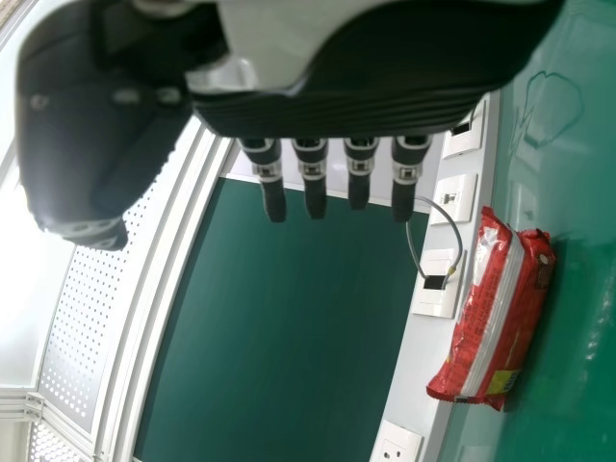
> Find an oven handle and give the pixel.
not in the image
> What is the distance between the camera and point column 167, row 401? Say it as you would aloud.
six hundred fifty-eight millimetres
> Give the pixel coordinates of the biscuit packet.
column 493, row 313
